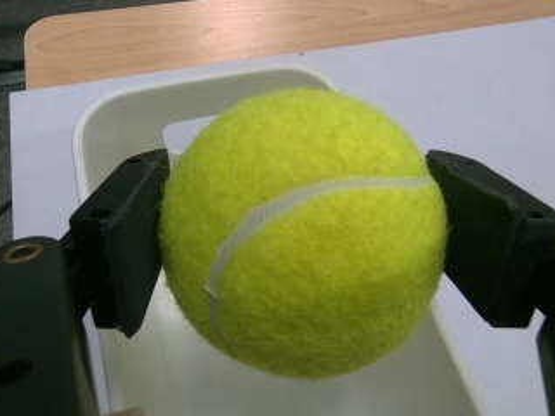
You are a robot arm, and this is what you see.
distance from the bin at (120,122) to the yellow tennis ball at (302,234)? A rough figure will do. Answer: 10 cm
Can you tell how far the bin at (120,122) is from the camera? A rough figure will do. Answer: 14 cm
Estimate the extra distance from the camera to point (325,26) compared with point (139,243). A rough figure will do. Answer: 25 cm
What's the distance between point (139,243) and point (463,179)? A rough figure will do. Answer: 8 cm
